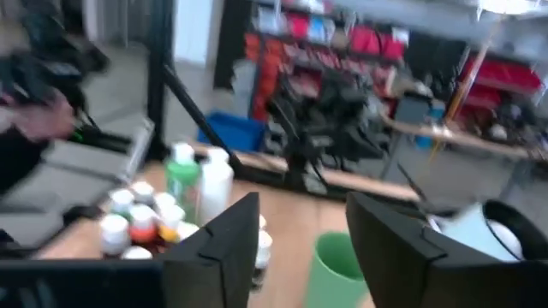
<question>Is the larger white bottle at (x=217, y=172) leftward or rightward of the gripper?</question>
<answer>The larger white bottle at (x=217, y=172)? left.</answer>
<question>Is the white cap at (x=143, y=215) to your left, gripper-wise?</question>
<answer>yes</answer>
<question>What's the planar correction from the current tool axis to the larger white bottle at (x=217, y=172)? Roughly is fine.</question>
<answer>Move 10 cm left and 12 cm down.</answer>
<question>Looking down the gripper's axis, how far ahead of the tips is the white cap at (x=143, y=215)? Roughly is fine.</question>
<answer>That'd be 23 cm.</answer>
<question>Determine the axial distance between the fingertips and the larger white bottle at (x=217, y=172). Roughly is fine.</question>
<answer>It's 31 cm.</answer>
